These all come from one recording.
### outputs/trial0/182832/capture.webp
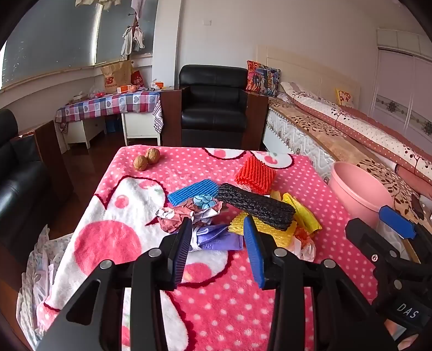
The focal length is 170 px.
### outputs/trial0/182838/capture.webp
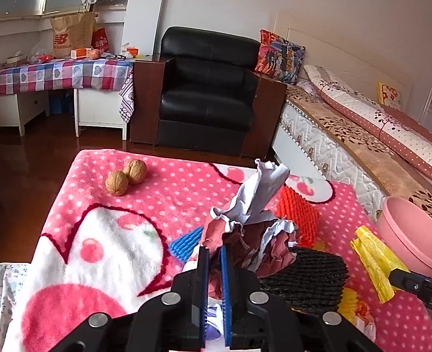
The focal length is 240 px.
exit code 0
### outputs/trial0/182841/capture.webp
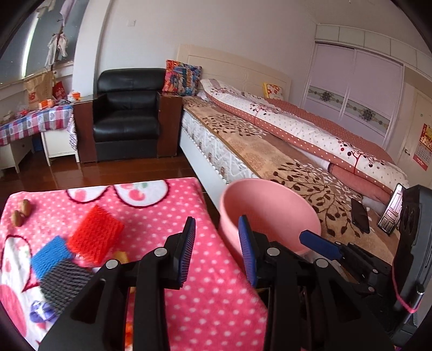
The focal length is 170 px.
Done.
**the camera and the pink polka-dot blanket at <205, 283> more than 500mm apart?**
no

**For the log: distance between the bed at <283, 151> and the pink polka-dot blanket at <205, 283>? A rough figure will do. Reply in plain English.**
I get 594mm.

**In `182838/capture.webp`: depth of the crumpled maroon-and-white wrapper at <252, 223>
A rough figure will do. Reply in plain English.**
It's 127mm away.

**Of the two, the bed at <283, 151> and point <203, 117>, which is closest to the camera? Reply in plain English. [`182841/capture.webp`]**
That would be the bed at <283, 151>.

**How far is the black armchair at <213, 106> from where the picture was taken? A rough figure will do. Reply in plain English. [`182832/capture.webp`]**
It's roughly 1528mm from the lens.

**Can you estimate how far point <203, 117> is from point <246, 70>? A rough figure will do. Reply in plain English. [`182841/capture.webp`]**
1397mm or so.

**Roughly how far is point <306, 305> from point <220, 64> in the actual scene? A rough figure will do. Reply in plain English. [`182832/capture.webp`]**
Looks like 2115mm.

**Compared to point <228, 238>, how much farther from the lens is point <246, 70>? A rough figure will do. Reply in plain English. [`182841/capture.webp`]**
Point <246, 70> is 1508mm farther back.

